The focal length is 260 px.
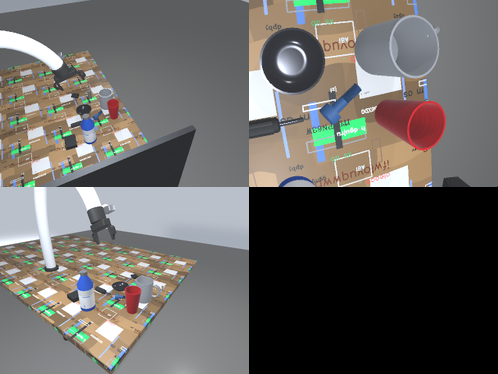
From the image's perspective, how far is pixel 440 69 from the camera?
1.38m

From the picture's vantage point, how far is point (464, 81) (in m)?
1.48

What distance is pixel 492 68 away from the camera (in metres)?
1.60

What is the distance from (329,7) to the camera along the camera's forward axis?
1.231 ft

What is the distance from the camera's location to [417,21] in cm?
34.5

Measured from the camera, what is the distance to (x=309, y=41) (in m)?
0.35

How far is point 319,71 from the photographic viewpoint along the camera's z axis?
1.178 feet
